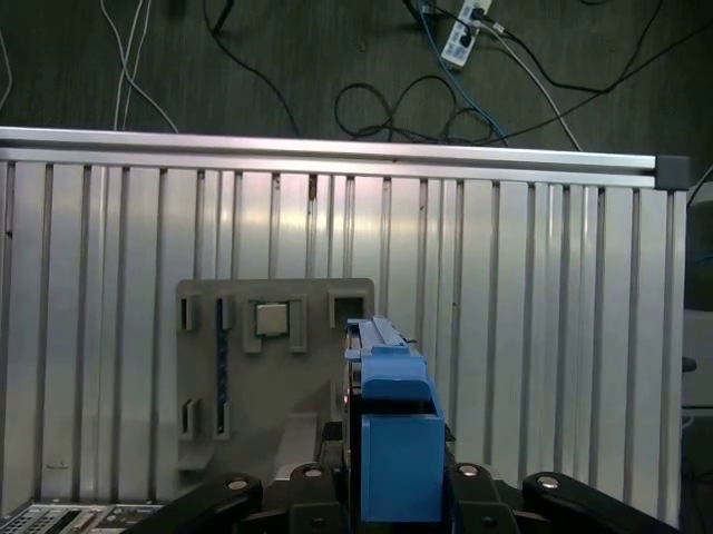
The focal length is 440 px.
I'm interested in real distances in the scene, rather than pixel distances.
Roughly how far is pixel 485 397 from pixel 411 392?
0.401 meters

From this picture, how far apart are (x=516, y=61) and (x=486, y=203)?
3.612 feet

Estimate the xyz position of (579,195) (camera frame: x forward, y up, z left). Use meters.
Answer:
(0.488, 0.085, -0.251)

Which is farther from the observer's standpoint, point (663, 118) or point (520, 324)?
point (663, 118)

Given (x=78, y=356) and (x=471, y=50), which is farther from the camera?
(x=471, y=50)

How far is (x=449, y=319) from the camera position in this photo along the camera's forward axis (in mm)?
482

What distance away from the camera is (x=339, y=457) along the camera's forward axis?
12.7 cm

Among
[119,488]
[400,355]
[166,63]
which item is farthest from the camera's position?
[166,63]

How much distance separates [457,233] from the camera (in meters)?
0.487

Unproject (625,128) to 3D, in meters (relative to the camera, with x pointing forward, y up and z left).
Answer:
(1.368, 0.450, -0.849)

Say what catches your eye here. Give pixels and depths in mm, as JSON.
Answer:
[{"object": "chip", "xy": [270, 319], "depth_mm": 456}, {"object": "slatted table", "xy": [535, 334], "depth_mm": 483}, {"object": "grey holder tray", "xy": [279, 389], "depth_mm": 464}]

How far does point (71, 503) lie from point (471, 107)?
1.333 m

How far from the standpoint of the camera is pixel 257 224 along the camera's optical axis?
1.556 feet

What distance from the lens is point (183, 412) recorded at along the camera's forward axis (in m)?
0.440

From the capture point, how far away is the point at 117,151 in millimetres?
470

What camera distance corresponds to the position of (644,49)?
137.2 cm

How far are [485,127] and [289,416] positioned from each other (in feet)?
3.824

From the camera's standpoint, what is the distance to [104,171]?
46.8 centimetres
